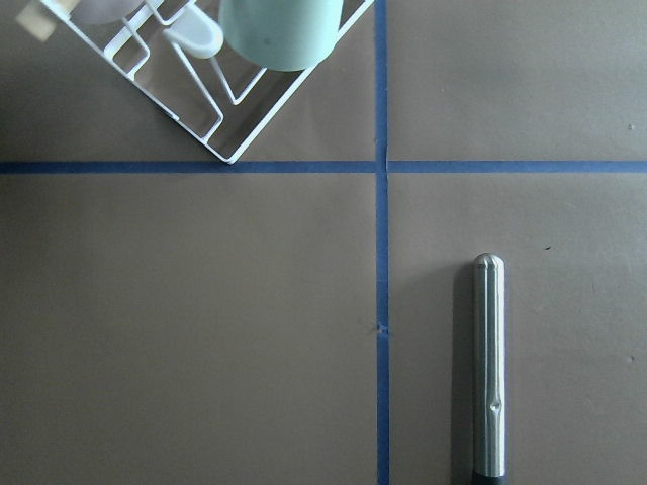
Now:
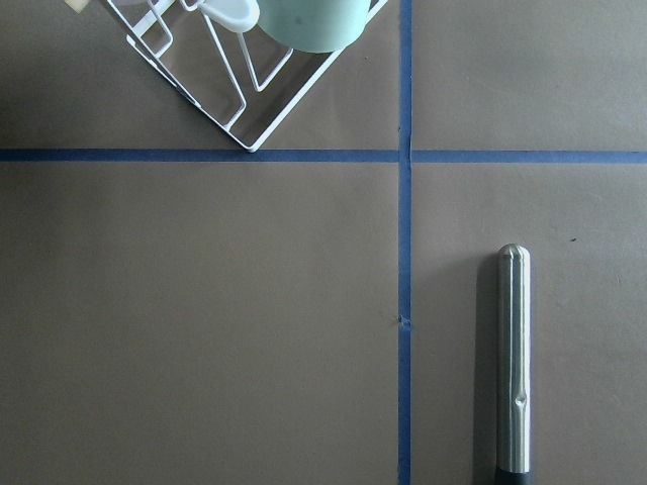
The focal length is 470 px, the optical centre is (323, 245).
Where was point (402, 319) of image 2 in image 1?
[381, 327]
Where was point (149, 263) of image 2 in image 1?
[129, 274]
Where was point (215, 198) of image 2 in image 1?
[195, 210]
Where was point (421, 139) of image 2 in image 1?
[397, 150]
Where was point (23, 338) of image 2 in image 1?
[6, 350]
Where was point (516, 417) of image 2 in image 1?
[491, 423]
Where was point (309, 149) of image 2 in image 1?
[287, 160]
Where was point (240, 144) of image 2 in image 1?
[217, 157]
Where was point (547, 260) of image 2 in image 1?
[522, 268]
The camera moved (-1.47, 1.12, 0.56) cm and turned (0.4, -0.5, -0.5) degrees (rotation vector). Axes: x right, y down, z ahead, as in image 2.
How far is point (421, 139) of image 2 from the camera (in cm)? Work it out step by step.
Same point in image 1: (397, 150)
Lens distortion: small
Corrected for the turn = (397, 150) rotated by (-0.4, 0.5, 0.5) degrees = (402, 154)
Parallax in x = 402 - 421 = -19 px
Pixels from centre = 402 - 323 = 79 px
Depth = (focal length · move right - pixels from centre · move ahead) / parallax = (470 · (-1.47) - 79 · 0.56) / (-19) = (-690.9 - 44.24) / (-19) = -735.14 / (-19) = 38.7 cm
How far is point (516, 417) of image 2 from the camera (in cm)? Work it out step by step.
Same point in image 1: (491, 423)
Lens distortion: small
Corrected for the turn = (491, 423) rotated by (-0.4, 0.5, 0.5) degrees = (495, 429)
Parallax in x = 495 - 516 = -21 px
Pixels from centre = 495 - 323 = 172 px
Depth = (focal length · move right - pixels from centre · move ahead) / parallax = (470 · (-1.47) - 172 · 0.56) / (-21) = (-690.9 - 96.32) / (-21) = -787.22 / (-21) = 37.5 cm
